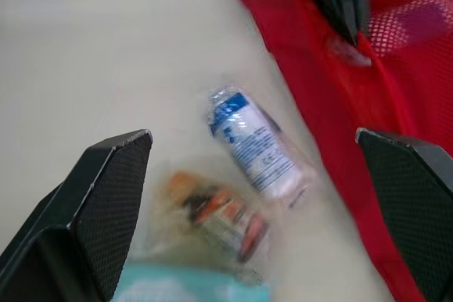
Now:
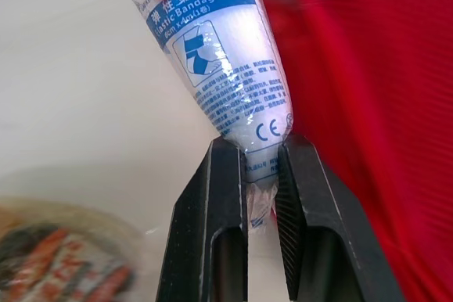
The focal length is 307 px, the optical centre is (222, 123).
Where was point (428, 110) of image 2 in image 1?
[440, 140]
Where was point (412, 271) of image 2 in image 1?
hidden
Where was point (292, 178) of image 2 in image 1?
on the gripper
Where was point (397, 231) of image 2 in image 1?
hidden
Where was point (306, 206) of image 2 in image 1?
on the gripper
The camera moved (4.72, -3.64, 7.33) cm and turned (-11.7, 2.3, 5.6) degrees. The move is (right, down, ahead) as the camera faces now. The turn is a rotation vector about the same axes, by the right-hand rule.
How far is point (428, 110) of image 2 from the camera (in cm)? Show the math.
Match in image 1: (440, 140)
Lens distortion: small
With the camera's turn undone = (440, 140) rotated by (11.7, -2.3, -5.6) degrees = (423, 57)
Shift in y = 57 - 110 = -53 px
Pixels from centre = 57 - 123 = -66 px
Depth = (focal length * move down - pixels from centre * move ahead) / shift = (307 * (-3.64) - (-66) * 7.33) / (-53) = (-1117.48 - (-483.78)) / (-53) = -633.7 / (-53) = 12.0 cm
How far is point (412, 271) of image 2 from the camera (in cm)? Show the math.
Match in image 1: hidden, so can't triangulate
Depth ~ 11.0 cm
